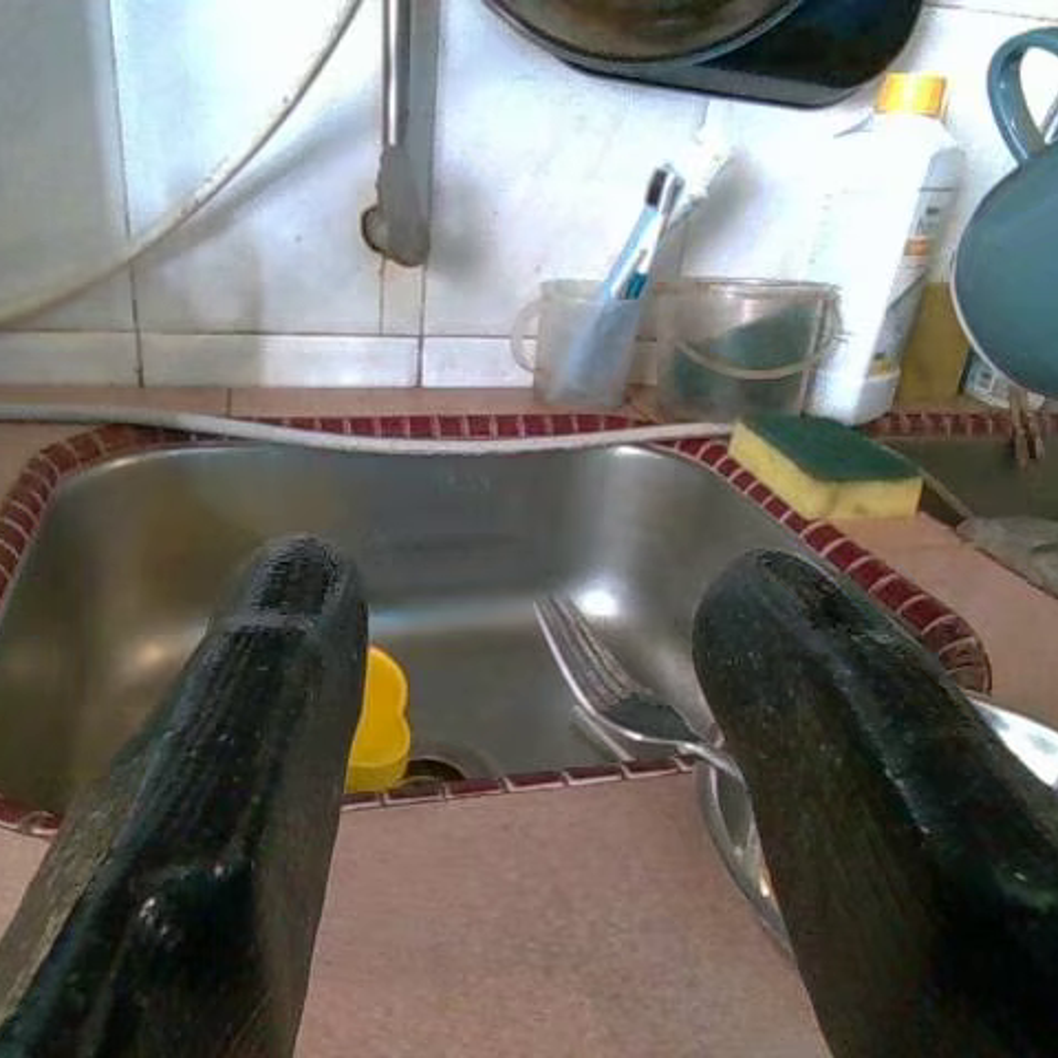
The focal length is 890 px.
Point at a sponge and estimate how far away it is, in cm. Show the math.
Position in the image: (827, 468)
Edge pixels: (728, 453), (922, 485)
Size in pixels = √((922 − 728)² + (485 − 453)²) = 197 px
True size ≈ 11.1 cm
Depth = focal length × true size / size in pixels = 890 × 11.1 / 197 = 50.1 cm
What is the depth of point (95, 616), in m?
0.501
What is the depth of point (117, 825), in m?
0.060
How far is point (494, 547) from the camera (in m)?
0.619
